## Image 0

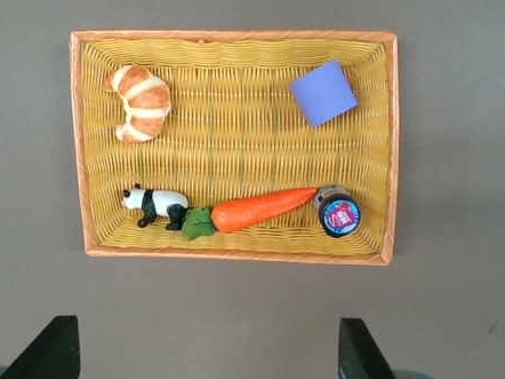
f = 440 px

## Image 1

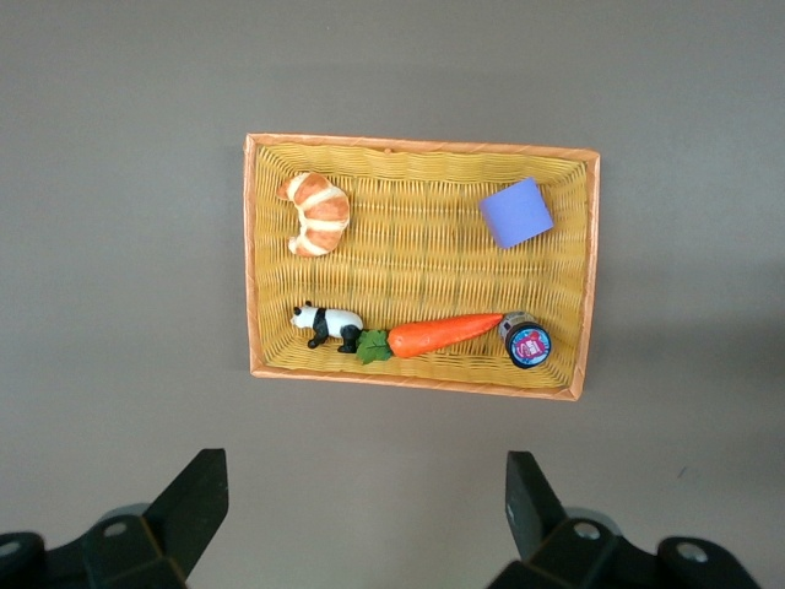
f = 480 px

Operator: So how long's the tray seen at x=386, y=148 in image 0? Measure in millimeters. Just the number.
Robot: 398
